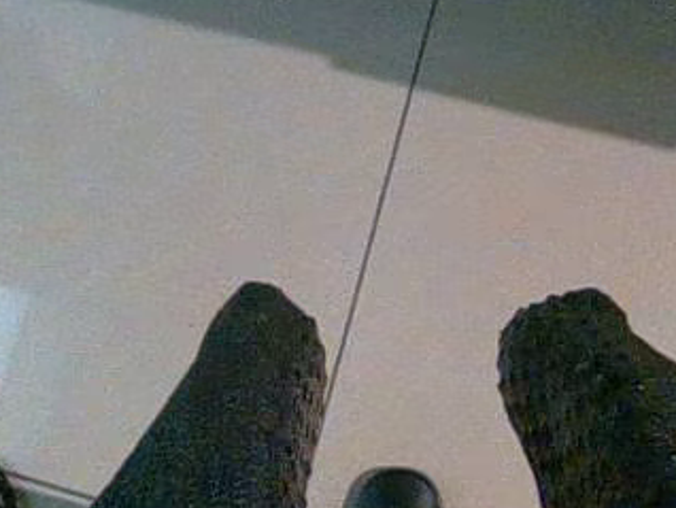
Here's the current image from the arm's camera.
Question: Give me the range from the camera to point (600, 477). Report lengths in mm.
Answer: Roughly 76 mm.

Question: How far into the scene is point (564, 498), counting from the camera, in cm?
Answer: Roughly 8.6 cm.

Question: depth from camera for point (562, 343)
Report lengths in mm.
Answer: Roughly 89 mm.

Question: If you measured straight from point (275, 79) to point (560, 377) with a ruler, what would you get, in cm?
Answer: Roughly 60.3 cm.

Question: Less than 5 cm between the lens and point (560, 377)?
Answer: No.

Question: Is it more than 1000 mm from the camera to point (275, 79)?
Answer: No.

